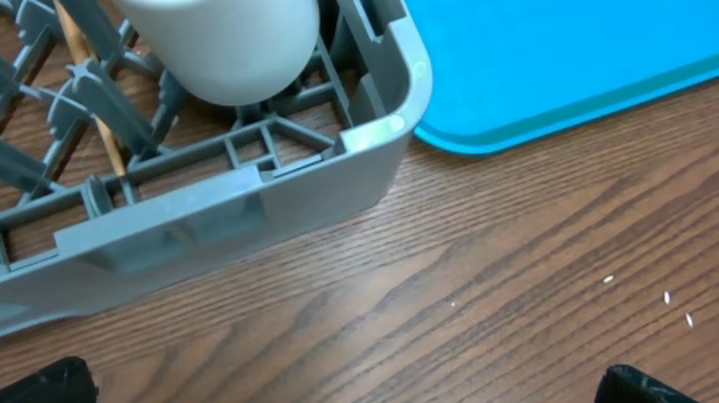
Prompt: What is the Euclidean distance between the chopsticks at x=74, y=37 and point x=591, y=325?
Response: 29.7 cm

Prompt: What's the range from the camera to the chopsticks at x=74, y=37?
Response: 23.9 cm

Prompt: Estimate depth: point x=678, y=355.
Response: 28.1 cm

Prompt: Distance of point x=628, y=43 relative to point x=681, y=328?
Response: 16.5 cm

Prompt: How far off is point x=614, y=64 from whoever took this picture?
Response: 30.5 cm

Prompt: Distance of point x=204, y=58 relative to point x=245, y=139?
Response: 7.7 cm

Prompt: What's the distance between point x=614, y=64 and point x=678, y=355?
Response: 16.6 cm

